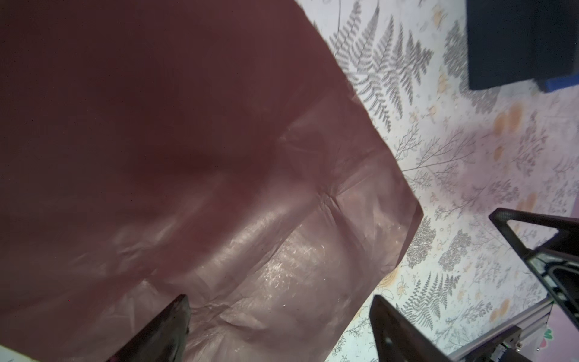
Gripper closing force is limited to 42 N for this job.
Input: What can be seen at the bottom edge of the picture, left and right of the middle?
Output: Two dark, blurry gripper fingers are seen there.
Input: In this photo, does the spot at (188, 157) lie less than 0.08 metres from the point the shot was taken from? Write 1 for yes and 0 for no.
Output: 0
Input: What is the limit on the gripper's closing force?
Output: 42 N
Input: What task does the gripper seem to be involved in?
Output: It seems to be handling or smoothing out a thin brown sheet on a table.
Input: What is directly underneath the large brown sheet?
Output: A pale surface with a leaf pattern
